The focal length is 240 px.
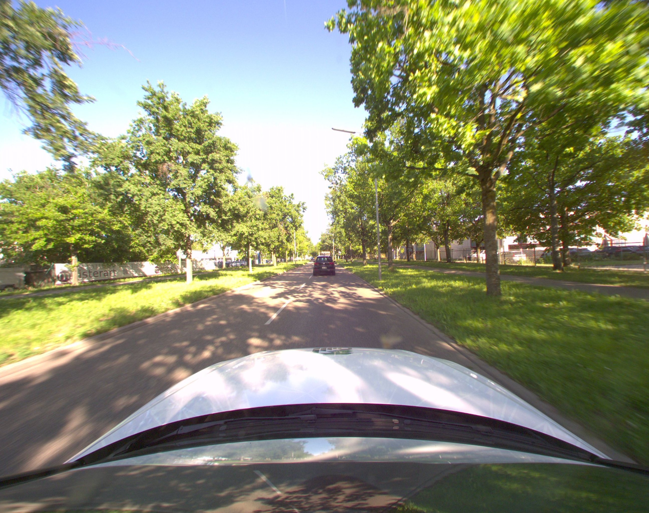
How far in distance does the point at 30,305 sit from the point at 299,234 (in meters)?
52.3

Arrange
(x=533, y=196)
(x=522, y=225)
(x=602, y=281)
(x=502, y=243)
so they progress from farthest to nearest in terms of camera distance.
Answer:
(x=502, y=243) → (x=522, y=225) → (x=533, y=196) → (x=602, y=281)

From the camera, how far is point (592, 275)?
10757 mm

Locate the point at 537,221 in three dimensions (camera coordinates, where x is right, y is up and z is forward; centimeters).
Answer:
(1494, 236, 1737)

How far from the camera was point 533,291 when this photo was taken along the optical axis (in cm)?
729

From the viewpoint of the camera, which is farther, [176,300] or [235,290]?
[235,290]

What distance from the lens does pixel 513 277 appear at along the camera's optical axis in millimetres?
12095

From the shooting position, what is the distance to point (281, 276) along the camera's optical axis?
21551mm

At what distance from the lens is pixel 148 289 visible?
41.3ft

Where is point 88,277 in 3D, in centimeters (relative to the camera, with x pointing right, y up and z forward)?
(-2127, -193, 2143)

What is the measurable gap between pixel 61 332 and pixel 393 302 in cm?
859

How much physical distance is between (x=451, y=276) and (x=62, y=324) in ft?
49.6

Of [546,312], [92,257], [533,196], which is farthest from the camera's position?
[92,257]

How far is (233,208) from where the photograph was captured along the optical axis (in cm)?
1479

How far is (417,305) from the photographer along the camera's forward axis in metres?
6.74

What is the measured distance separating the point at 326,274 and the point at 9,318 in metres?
17.2

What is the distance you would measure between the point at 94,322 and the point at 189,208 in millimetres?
7147

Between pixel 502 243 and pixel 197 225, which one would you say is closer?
pixel 197 225

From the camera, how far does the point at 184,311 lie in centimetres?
813

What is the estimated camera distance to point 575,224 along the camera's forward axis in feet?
61.9

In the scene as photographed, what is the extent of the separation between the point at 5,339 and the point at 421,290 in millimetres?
10606

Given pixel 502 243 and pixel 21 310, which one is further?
pixel 502 243

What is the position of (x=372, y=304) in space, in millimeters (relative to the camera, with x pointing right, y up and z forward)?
(1369, -1553, 7654)
